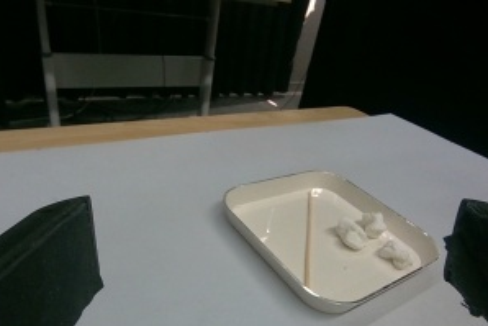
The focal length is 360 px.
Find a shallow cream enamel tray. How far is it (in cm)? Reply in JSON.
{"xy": [351, 274], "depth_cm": 28.0}
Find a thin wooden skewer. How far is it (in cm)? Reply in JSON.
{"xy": [308, 230], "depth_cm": 32.2}
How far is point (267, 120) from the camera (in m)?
0.583
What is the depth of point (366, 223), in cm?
33.3
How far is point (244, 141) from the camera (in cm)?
46.5
